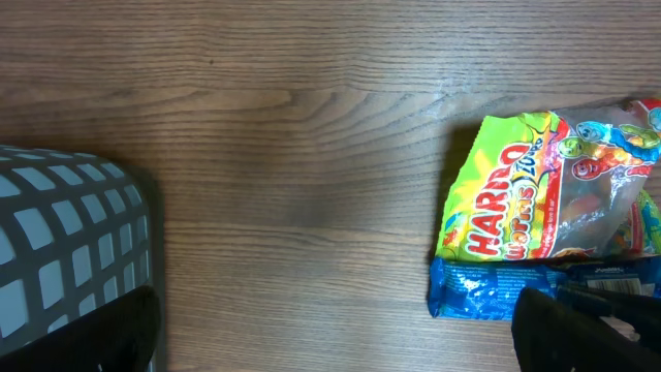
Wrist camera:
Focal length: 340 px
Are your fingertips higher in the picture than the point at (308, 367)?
Yes.
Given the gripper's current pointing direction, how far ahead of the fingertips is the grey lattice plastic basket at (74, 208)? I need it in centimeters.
Looks like 10.2cm.
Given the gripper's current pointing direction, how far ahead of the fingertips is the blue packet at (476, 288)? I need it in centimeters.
Looks like 14.4cm.
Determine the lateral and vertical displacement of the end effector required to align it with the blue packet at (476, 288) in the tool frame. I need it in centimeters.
It's 12.3cm to the right and 12.9cm down in the gripper's frame.
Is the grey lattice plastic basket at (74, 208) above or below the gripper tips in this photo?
In the photo, the grey lattice plastic basket at (74, 208) is above the gripper tips.
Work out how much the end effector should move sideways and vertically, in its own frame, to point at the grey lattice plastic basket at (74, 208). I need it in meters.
Go 0.154m to the left and 0.027m down.
